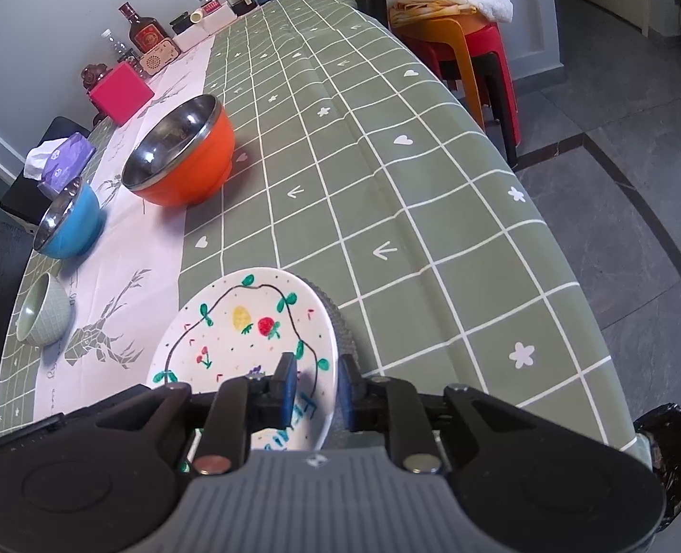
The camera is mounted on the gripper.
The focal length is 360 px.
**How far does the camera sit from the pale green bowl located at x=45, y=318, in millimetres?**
309 mm

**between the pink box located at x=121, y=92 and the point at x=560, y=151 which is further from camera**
the point at x=560, y=151

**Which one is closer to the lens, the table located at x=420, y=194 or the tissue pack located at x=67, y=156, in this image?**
the table

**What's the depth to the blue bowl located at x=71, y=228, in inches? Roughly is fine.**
15 in

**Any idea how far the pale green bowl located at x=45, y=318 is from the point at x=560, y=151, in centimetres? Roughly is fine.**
146 cm

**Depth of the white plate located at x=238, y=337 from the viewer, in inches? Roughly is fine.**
8 in

